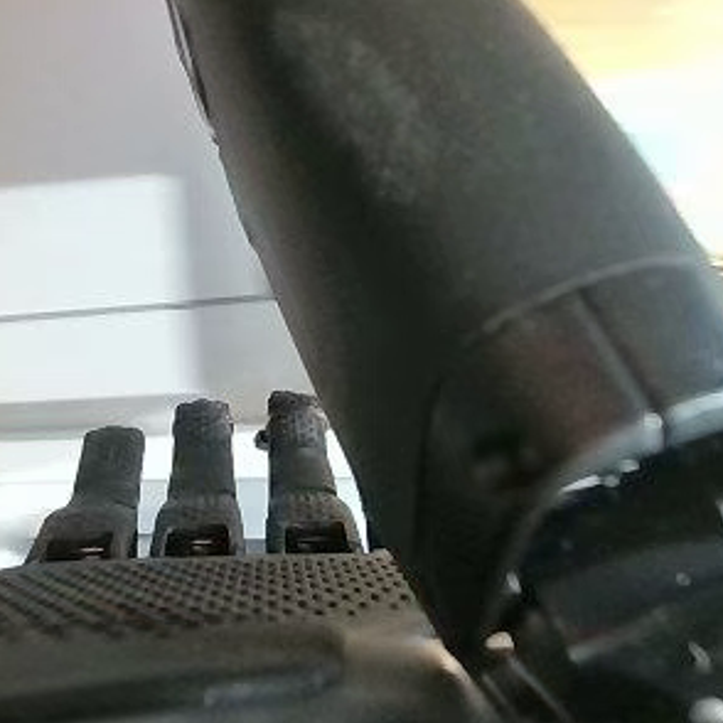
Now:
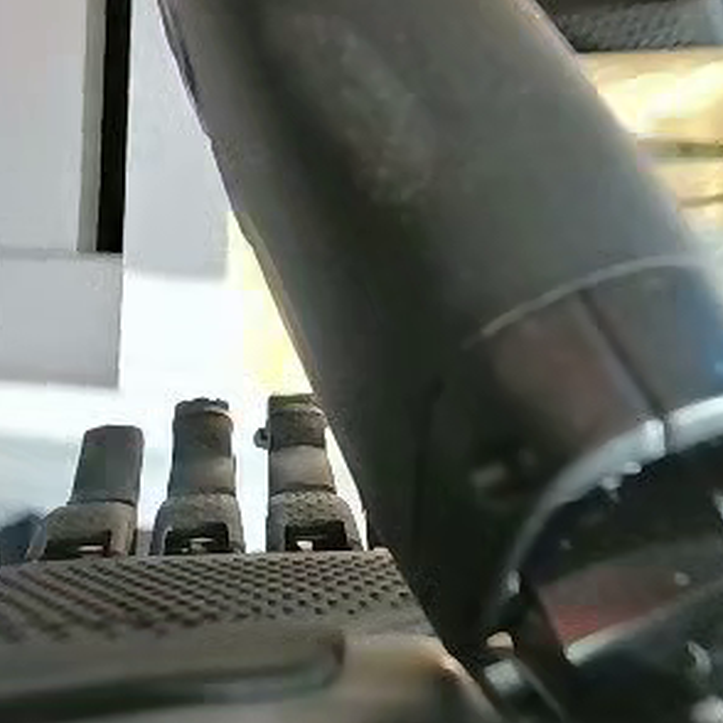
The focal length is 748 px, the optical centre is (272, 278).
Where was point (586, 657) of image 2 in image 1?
on the gripper
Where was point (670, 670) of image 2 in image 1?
on the gripper
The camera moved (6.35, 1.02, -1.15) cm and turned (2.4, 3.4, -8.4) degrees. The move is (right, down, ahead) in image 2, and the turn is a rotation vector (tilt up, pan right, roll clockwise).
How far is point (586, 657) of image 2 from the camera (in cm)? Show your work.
Match in image 1: it moves with the camera, so can't triangulate
Estimated depth ~ 5.4 cm
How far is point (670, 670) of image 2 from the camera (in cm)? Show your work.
Match in image 1: it moves with the camera, so can't triangulate
Estimated depth ~ 5.4 cm
